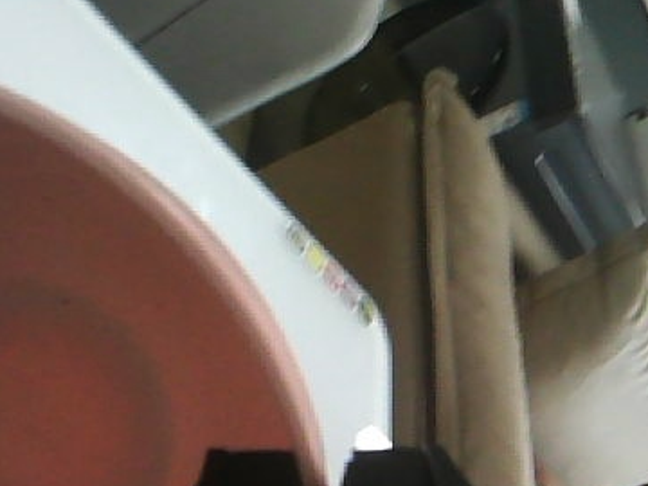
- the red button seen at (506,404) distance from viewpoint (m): Not in this picture
